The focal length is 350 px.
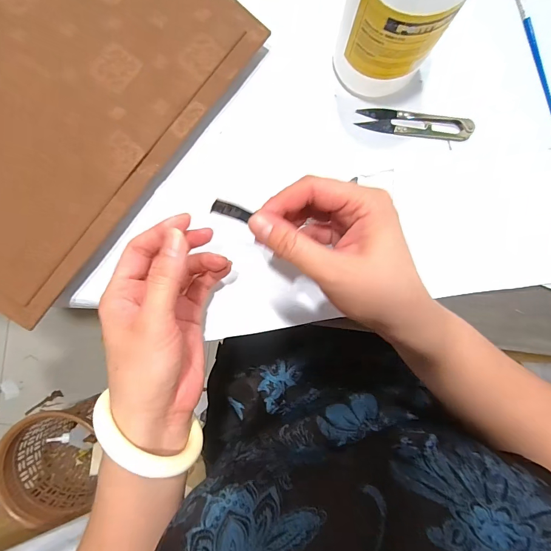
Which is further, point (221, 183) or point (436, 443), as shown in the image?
point (221, 183)

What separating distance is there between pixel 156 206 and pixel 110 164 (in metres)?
0.052

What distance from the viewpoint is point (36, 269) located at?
0.296 meters

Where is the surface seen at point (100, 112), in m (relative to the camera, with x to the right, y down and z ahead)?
(-0.144, -0.134, 0.284)

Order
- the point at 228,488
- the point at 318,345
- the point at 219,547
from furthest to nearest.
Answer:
the point at 318,345, the point at 228,488, the point at 219,547

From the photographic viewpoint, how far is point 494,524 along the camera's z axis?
0.582ft

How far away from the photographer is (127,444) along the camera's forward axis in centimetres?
22.5

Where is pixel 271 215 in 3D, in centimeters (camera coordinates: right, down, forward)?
(-0.3, -3.8, 22.0)

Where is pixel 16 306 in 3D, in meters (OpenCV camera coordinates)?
(-0.221, 0.027, 0.295)

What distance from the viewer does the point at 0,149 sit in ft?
0.936

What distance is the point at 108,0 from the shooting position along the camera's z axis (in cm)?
28.3

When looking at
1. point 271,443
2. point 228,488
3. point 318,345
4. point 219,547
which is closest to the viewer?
point 219,547

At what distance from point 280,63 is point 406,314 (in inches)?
10.39

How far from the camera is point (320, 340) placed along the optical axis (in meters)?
0.422

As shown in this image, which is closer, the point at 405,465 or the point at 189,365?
the point at 405,465

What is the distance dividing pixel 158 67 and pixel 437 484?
0.365 m

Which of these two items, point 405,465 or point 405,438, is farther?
point 405,438

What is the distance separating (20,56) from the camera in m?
0.280

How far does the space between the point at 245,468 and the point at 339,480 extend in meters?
0.067

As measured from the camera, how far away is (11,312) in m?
0.296

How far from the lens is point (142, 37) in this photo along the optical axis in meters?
0.288

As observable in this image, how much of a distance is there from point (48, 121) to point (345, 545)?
36.4 centimetres

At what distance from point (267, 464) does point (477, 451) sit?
0.456 ft
